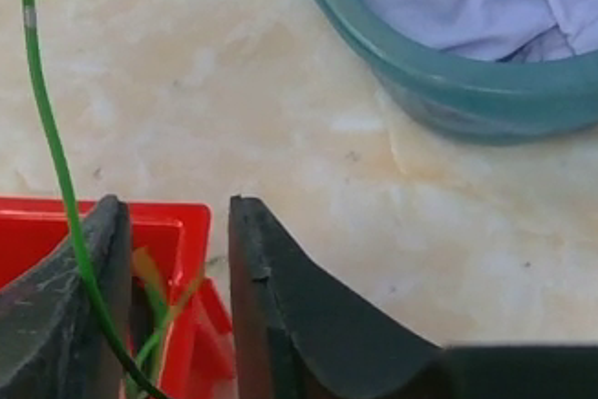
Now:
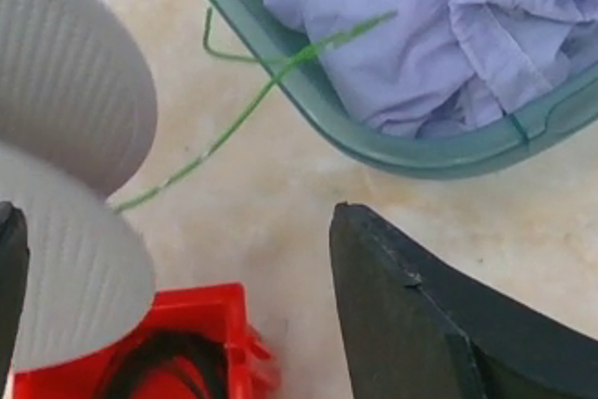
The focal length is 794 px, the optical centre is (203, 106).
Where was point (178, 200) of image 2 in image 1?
[153, 138]
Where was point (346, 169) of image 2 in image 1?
[369, 130]
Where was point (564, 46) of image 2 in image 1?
out of view
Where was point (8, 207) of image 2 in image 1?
on the gripper
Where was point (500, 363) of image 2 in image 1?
on the gripper
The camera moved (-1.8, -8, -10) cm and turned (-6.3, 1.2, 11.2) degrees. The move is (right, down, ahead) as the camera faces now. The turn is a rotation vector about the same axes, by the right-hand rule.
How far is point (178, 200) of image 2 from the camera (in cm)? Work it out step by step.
Match in image 1: (153, 138)
Lens distortion: small
Corrected for the turn = (153, 138) rotated by (6.3, -1.2, -11.2) degrees = (135, 62)
Disparity in y = 62 - 200 = -138 px
Pixels from centre = 62 - 106 = -44 px
Depth = (focal length × move down - pixels from centre × move ahead) / disparity = (794 × (-8) - (-44) × (-10)) / (-138) = (-6352 - 440) / (-138) = -6792 / (-138) = 49.2 cm
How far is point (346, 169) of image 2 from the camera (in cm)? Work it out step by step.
Match in image 1: (369, 130)
Lens distortion: small
Corrected for the turn = (369, 130) rotated by (6.3, -1.2, -11.2) degrees = (346, 12)
Disparity in y = 12 - 169 = -157 px
Pixels from centre = 12 - 106 = -94 px
Depth = (focal length × move down - pixels from centre × move ahead) / disparity = (794 × (-8) - (-94) × (-10)) / (-157) = (-6352 - 940) / (-157) = -7292 / (-157) = 46.4 cm
